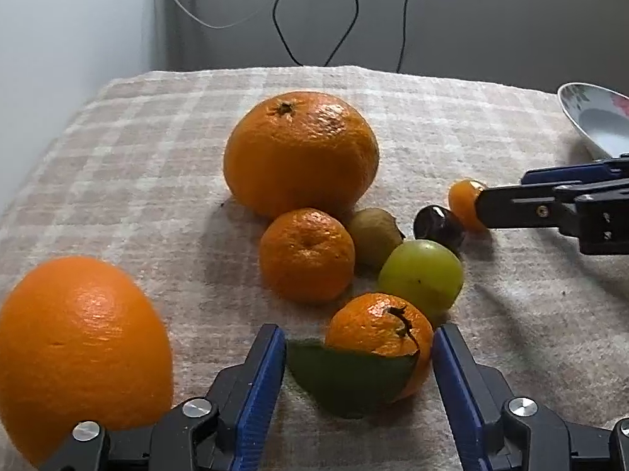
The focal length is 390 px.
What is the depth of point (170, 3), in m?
0.456
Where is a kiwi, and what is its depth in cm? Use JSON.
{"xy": [374, 228], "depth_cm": 16.3}
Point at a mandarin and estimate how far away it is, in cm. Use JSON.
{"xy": [305, 254], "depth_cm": 14.0}
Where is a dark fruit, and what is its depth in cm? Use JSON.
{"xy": [438, 225], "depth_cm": 17.1}
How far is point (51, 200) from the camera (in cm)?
18.1
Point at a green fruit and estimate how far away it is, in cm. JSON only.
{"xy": [420, 276], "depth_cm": 14.0}
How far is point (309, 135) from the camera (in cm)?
15.5
